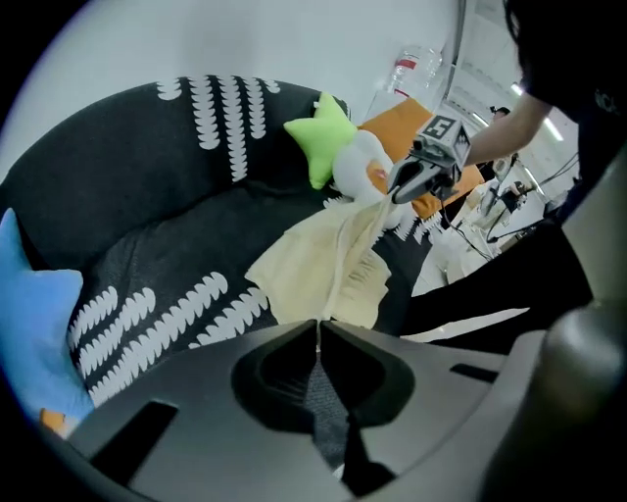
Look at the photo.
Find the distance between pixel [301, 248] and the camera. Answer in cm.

27.2 cm, roughly.

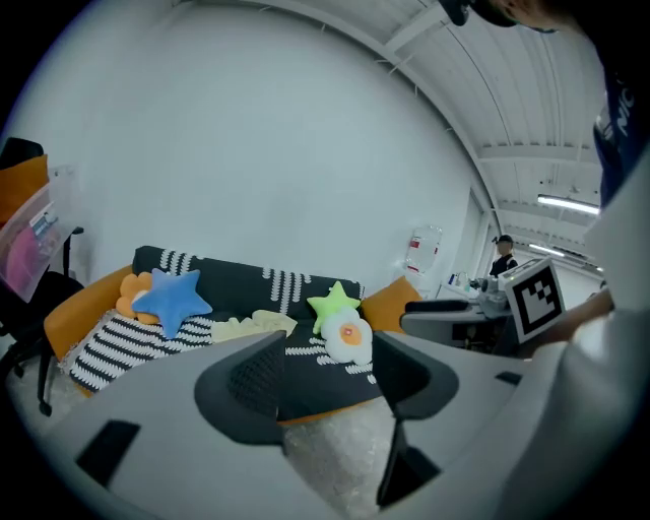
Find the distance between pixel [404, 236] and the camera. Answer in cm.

132.7 cm, roughly.

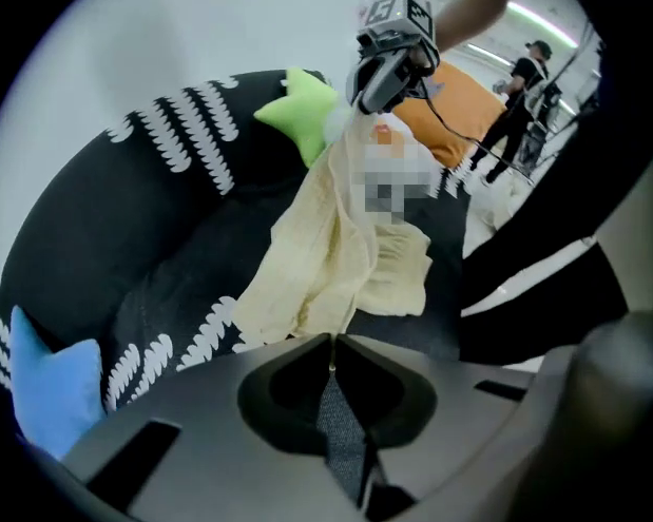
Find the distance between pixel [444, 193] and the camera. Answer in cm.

33.7 cm, roughly.

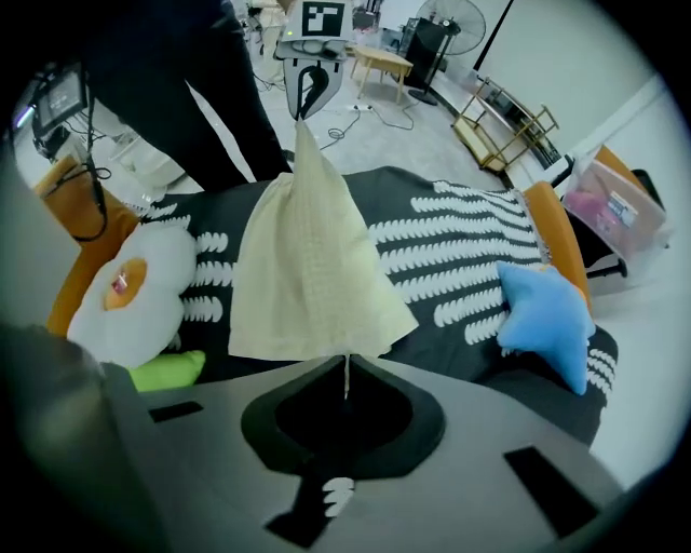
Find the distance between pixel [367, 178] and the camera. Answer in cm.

37.1 cm, roughly.

